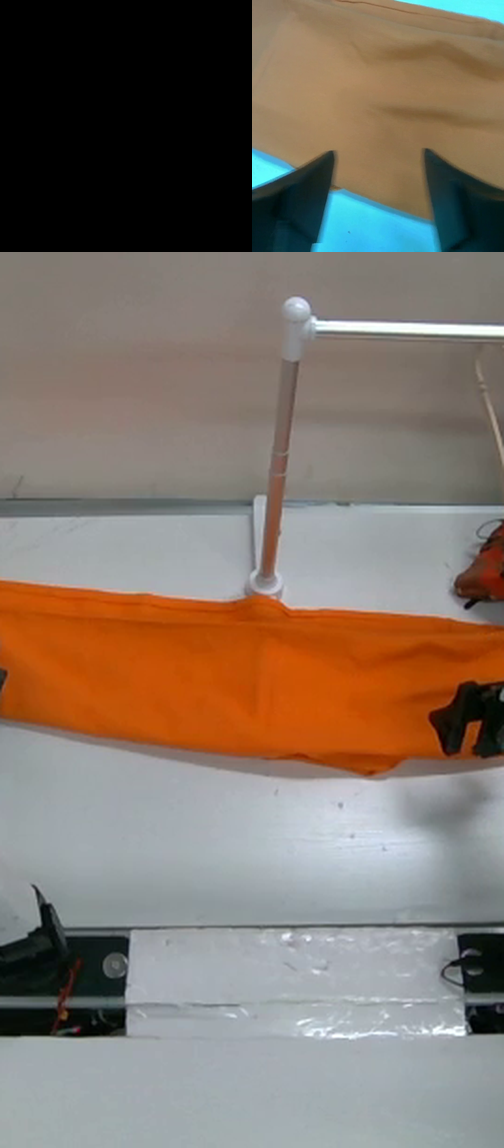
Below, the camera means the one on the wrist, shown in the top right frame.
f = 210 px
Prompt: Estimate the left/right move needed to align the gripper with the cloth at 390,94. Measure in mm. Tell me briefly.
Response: 12 mm to the right.

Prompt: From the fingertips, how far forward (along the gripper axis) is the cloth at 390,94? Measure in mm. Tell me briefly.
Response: 124 mm from the fingertips.

